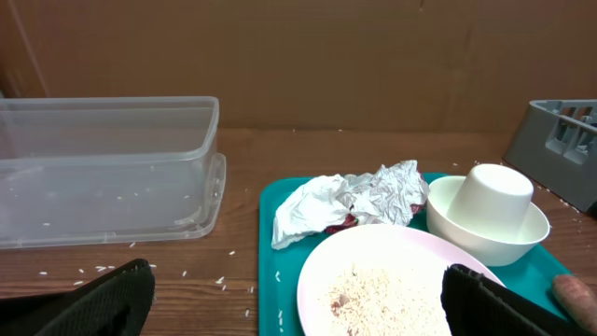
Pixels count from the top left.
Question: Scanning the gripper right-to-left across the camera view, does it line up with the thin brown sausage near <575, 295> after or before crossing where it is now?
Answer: before

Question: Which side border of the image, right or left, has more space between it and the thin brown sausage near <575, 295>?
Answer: left

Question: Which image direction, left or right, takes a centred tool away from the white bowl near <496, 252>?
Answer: left

